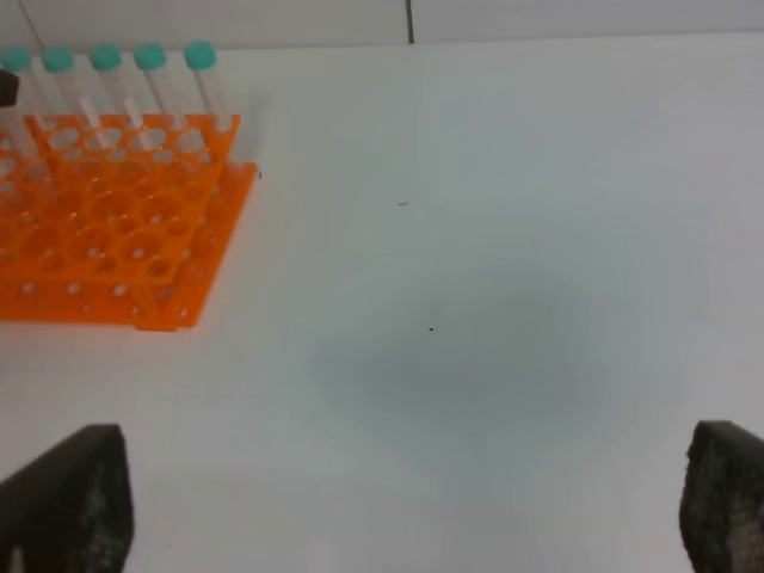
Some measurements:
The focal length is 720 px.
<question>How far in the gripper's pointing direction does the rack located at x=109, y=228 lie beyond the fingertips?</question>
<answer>About 38 centimetres, forward only.</answer>
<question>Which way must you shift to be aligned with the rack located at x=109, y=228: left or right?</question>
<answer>Left, that's it.</answer>
